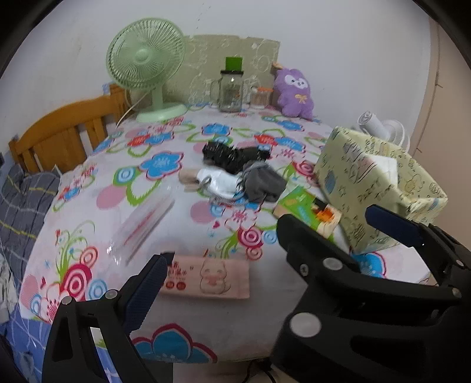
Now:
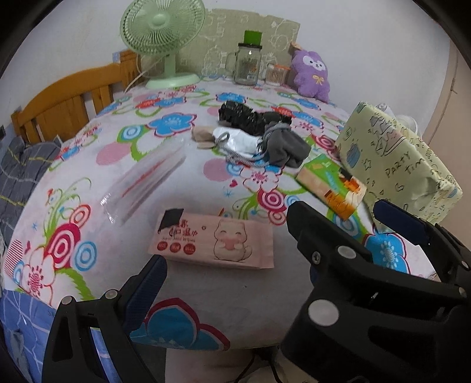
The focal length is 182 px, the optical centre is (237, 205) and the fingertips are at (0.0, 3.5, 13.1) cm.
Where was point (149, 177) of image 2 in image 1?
[145, 226]
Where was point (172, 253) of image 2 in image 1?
[167, 290]
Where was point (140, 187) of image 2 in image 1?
[138, 235]
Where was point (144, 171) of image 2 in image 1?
[140, 221]
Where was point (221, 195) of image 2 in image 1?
[205, 237]
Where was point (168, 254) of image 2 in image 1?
[165, 290]
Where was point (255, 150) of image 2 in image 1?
[236, 189]
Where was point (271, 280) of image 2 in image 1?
[249, 307]
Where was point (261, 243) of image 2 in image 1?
[239, 278]
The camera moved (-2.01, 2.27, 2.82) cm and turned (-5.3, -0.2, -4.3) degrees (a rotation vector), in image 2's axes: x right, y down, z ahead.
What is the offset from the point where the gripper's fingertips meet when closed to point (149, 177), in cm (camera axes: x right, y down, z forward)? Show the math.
In image 1: (145, 226)
Lens distortion: too large to triangulate
Estimated depth ≈ 14.5 cm
Right of the camera ≈ -7.7 cm
Down from the camera ≈ -2.5 cm
From the fingertips = (right, down, depth) - fingertips = (-7.7, -2.5, 14.5) - (0.0, 3.5, 13.1) = (-7.7, -6.0, 1.4) cm
Would the fingertips close on that exact spot? no
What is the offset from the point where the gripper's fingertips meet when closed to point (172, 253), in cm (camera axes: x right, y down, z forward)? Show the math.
In image 1: (167, 290)
Lens distortion: too large to triangulate
Estimated depth ≈ 11.8 cm
Right of the camera ≈ -4.6 cm
Down from the camera ≈ 3.3 cm
From the fingertips = (right, down, depth) - fingertips = (-4.6, 3.3, 11.8) - (0.0, 3.5, 13.1) = (-4.6, -0.2, -1.3) cm
Would the fingertips close on that exact spot? maybe
